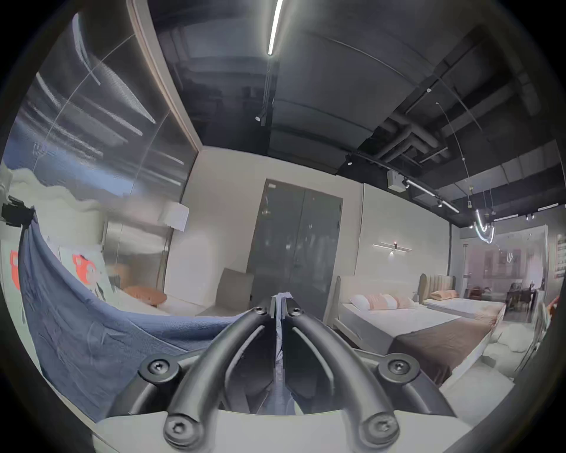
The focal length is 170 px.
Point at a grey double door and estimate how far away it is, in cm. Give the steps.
Position in the image: (293, 244)
Edges: (252, 239), (335, 258)
Apparent size = sqrt((335 - 252)**2 + (258 - 239)**2) = 85 px
Real size ~ 146.3 cm
Depth = focal length * real size / apparent size = 170 * 146.3 / 85 = 292.6 cm
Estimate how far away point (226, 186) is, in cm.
270.1
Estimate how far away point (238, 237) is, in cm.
261.5
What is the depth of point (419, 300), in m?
2.773
